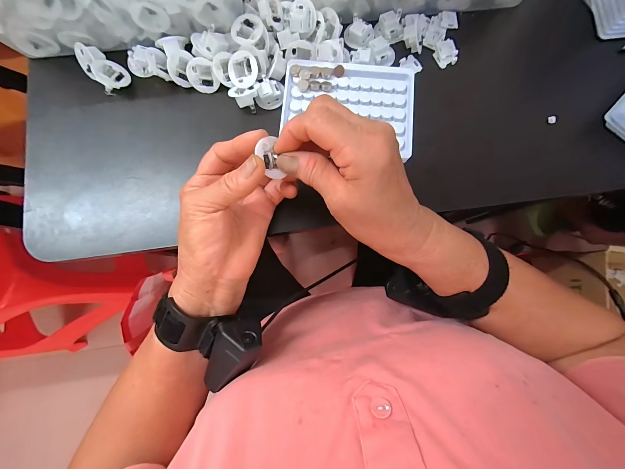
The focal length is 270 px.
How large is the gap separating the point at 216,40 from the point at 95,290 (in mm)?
788

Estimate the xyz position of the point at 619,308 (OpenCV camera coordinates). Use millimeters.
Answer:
(458, 110, 405)

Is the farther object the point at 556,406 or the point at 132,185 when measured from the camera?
the point at 132,185

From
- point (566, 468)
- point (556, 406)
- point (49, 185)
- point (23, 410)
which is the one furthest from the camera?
point (23, 410)

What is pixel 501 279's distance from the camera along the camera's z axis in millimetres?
223

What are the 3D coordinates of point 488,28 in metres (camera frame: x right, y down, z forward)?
(0.229, -0.268, 0.353)

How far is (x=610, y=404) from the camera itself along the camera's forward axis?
0.589 ft

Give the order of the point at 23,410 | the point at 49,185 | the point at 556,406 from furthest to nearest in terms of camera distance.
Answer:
the point at 23,410 → the point at 49,185 → the point at 556,406

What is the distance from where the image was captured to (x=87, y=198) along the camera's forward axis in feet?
0.91

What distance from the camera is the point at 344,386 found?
7.50 inches

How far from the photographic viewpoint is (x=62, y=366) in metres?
1.16

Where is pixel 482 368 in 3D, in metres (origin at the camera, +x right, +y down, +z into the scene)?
(0.120, 0.094, 0.190)

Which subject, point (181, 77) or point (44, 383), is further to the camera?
point (44, 383)

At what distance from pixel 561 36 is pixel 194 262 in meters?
0.46

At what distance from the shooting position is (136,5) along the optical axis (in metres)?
0.25

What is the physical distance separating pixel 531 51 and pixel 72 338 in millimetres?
1317

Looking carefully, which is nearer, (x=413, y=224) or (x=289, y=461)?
(x=289, y=461)

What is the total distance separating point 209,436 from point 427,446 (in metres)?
0.14

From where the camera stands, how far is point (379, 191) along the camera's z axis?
0.17 meters

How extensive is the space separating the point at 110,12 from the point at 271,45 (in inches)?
5.90

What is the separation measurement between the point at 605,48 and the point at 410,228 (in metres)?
0.34

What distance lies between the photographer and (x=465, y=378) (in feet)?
0.60

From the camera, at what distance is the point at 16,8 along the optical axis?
9.63 inches
